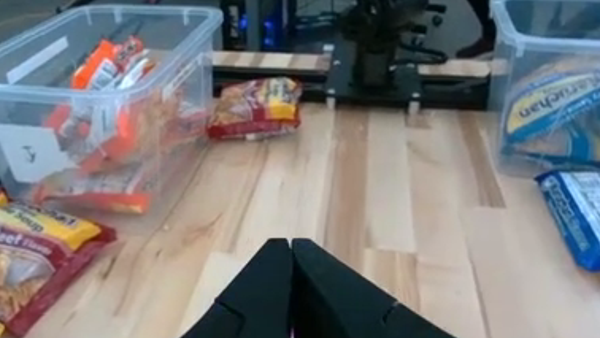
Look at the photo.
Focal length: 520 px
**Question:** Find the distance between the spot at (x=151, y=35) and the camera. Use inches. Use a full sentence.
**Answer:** From where the picture was taken, the spot at (x=151, y=35) is about 24.4 inches away.

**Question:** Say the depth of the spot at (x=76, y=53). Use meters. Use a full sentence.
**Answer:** The distance from the camera to the spot at (x=76, y=53) is 0.594 meters.

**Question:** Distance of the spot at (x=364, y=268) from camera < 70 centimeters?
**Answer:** yes

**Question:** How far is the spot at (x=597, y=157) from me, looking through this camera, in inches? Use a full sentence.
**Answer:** The depth of the spot at (x=597, y=157) is 22.1 inches.

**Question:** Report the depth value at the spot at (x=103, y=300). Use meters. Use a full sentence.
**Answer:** The spot at (x=103, y=300) lies at roughly 0.407 meters from the camera.

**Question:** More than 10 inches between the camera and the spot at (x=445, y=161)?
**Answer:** yes

